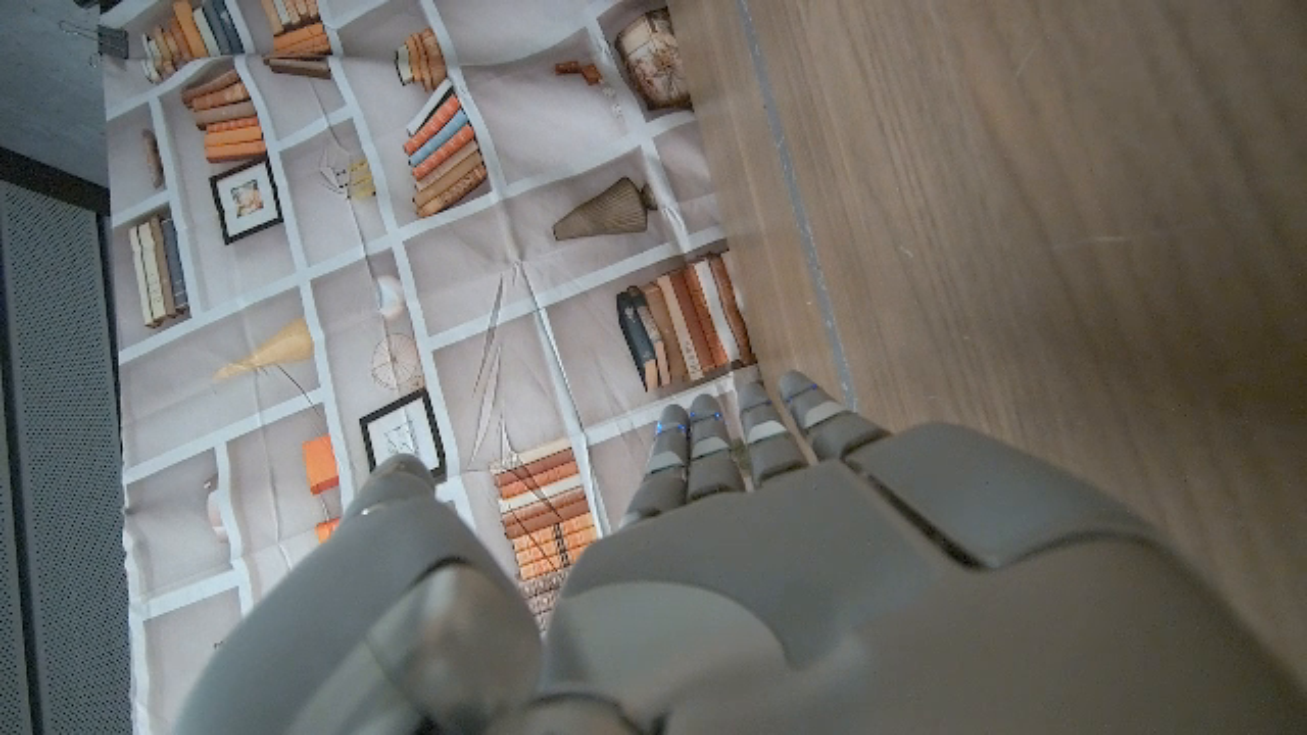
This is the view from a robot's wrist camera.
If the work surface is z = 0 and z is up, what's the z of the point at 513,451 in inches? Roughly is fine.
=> ~12 inches
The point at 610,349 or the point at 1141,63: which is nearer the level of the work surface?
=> the point at 1141,63
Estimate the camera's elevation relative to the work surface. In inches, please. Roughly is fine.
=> ~4 inches
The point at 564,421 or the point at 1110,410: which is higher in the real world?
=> the point at 564,421
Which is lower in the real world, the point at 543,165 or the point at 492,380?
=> the point at 543,165
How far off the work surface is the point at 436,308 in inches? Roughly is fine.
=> ~15 inches
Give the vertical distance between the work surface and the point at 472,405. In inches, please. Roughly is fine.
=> ~14 inches
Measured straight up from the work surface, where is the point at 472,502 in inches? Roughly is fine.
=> ~15 inches
